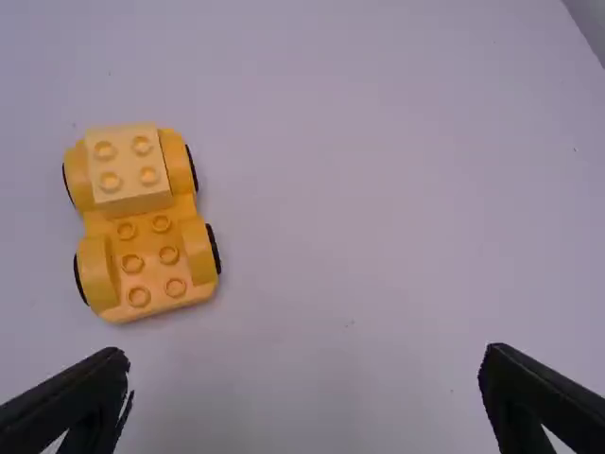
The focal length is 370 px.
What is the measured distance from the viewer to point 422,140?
26.1 cm

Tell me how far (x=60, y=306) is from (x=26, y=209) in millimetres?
56

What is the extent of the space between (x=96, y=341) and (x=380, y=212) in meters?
0.169

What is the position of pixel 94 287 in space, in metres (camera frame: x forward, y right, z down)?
(0.156, -0.089, 0.024)

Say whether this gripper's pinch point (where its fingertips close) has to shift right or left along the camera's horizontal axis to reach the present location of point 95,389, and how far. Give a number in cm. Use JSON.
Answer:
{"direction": "left", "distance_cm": 4.7}

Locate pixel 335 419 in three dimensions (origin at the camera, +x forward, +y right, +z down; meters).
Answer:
(0.183, 0.016, 0.093)

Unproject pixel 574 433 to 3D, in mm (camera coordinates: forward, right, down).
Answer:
(64, 47, 35)

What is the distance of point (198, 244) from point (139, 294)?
34mm

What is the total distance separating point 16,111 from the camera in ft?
0.678

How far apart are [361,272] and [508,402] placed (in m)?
0.132

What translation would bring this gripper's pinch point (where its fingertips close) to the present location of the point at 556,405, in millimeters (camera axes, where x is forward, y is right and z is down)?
(-27, 46, -3)

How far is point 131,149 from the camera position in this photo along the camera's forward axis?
17.1cm

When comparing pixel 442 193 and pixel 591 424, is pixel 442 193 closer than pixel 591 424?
No

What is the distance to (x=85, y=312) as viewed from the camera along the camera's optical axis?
6.98 inches

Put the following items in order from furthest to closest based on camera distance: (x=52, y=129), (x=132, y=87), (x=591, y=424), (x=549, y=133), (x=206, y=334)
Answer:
(x=549, y=133)
(x=132, y=87)
(x=52, y=129)
(x=206, y=334)
(x=591, y=424)

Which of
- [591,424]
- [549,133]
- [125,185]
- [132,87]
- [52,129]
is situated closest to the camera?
[591,424]

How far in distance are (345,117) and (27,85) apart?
0.635 feet

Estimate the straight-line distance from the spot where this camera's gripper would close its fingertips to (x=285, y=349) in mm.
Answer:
99

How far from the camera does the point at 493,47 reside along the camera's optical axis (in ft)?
1.041

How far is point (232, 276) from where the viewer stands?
0.198m

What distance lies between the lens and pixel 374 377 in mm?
194

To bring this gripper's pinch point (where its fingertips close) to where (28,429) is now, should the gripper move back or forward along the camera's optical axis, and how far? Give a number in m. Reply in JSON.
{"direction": "back", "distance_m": 0.032}

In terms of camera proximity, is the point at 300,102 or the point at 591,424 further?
the point at 300,102

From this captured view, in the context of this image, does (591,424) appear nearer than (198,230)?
Yes

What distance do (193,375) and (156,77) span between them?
181 mm

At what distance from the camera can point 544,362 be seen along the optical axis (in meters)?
0.218

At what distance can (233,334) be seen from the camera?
188 mm
